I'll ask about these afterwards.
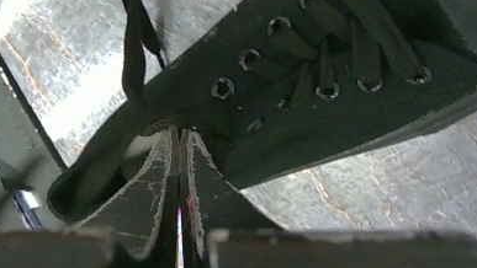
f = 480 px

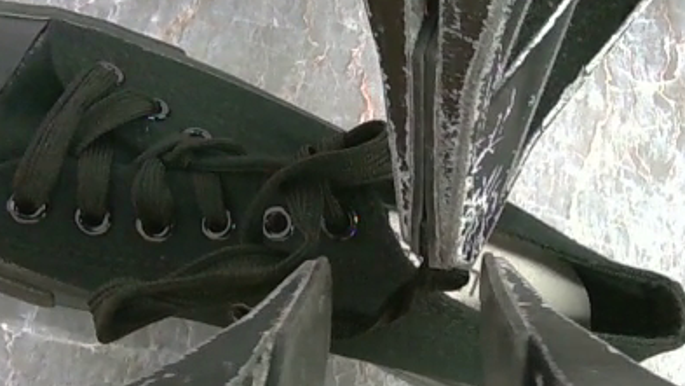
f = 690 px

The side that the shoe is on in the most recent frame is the left.
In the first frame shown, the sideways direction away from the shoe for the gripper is left.
